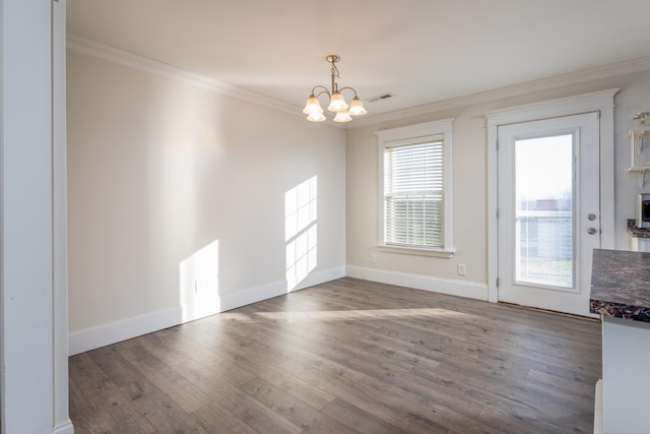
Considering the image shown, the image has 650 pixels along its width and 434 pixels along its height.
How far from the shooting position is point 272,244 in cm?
418

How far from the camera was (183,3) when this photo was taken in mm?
2150

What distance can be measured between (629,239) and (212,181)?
420 centimetres

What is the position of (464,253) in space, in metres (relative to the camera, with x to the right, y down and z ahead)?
(1.80, 0.47, 4.15)

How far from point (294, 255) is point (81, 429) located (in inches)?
116

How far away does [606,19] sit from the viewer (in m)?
2.38

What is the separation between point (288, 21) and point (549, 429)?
3.00 m

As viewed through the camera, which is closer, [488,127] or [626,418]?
[626,418]

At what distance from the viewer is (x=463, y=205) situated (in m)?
4.15

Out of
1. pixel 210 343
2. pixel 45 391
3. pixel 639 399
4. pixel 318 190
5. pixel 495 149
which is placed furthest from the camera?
pixel 318 190

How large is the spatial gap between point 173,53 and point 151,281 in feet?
6.80

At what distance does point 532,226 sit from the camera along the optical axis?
364 centimetres

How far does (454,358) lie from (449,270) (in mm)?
1942

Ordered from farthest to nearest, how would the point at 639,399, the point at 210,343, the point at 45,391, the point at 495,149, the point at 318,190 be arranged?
the point at 318,190
the point at 495,149
the point at 210,343
the point at 45,391
the point at 639,399

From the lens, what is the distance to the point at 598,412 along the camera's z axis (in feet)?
4.25

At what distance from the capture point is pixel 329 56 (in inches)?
114

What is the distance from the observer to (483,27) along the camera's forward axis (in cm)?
248

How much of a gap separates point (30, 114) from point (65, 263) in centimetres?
68

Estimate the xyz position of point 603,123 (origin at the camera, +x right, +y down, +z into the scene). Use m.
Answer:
(2.77, -0.93, 3.20)

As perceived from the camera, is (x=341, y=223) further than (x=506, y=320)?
Yes

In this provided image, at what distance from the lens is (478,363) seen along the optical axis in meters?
2.39

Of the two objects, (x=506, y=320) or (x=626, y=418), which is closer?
(x=626, y=418)

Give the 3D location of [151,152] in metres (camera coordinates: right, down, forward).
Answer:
(-1.62, -0.60, 3.02)
